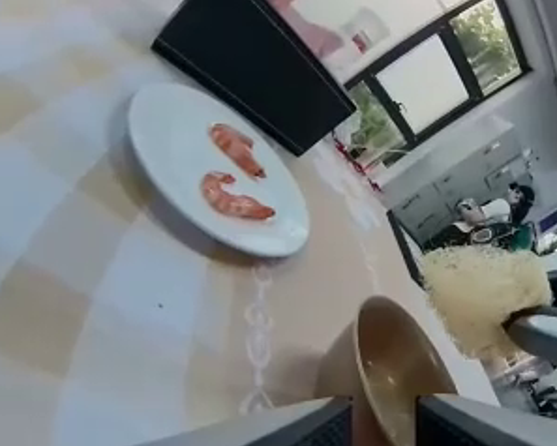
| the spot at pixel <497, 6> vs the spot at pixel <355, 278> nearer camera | the spot at pixel <355, 278> |
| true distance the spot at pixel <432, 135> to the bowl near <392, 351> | 317.4 cm |
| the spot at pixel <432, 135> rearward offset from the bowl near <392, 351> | 256.5 cm |
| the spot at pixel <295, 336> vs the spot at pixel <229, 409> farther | the spot at pixel <295, 336> |
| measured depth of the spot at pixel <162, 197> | 16.3 cm |
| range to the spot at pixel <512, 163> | 209.5 cm |
